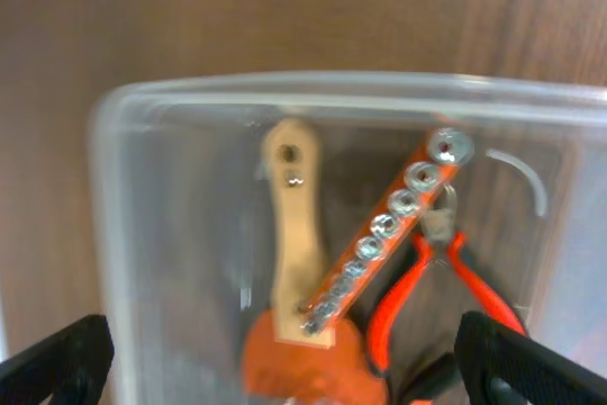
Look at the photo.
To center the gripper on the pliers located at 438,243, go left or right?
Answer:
right
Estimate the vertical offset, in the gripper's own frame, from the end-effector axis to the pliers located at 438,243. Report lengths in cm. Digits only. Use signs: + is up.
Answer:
-2.8
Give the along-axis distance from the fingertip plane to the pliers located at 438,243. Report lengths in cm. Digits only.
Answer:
8.8
